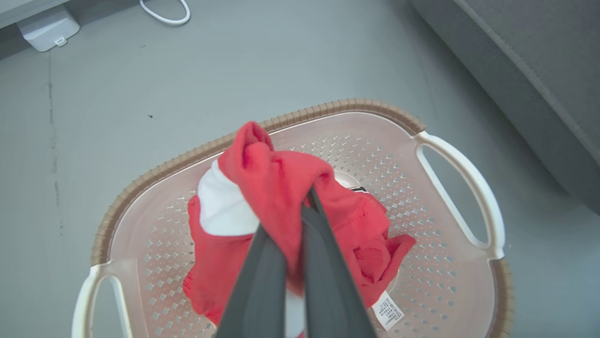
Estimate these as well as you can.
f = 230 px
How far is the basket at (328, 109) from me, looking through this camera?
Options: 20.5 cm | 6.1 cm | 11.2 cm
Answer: 20.5 cm
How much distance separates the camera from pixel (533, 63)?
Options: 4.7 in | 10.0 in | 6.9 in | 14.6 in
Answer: 10.0 in
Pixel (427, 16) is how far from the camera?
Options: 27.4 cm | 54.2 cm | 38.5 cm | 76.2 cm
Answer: 38.5 cm
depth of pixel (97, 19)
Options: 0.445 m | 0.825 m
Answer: 0.445 m
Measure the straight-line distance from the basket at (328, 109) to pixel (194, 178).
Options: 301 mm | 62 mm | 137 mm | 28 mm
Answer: 137 mm
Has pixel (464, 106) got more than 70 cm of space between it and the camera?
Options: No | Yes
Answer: No
